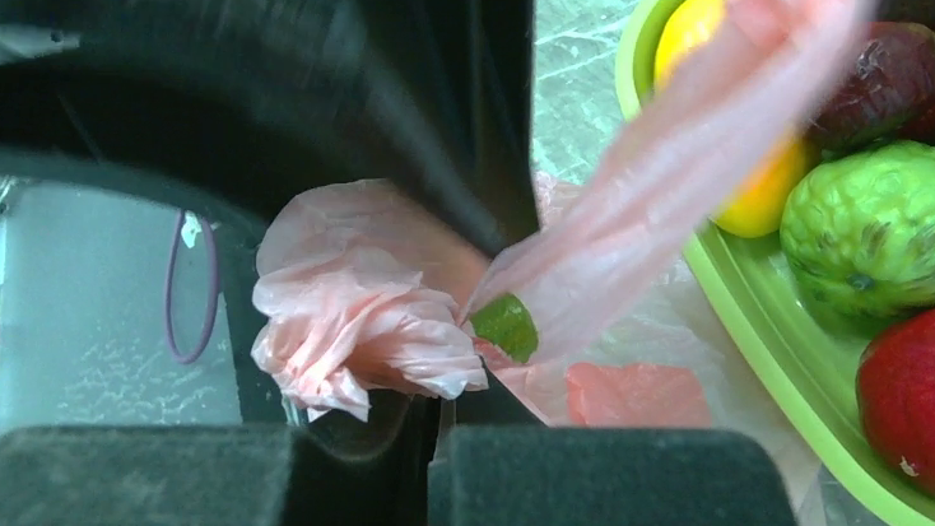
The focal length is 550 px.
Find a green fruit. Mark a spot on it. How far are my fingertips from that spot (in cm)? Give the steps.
Where the fingertips would meet: pixel (445, 333), depth: about 14.9 cm
Green fruit: pixel (891, 212), depth: about 20.1 cm
Ahead = object depth - fingertip depth = 20.1 - 14.9 = 5.2 cm
Right of the fingertips: about 16.1 cm
Down from the fingertips: about -3.8 cm
Distance = sqrt(ahead^2 + right^2 + down^2) = sqrt(5.2^2 + 16.1^2 + (-3.8)^2) = 17.3 cm
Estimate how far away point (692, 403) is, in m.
0.276
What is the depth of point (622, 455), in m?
0.032
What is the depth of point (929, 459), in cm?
18.6
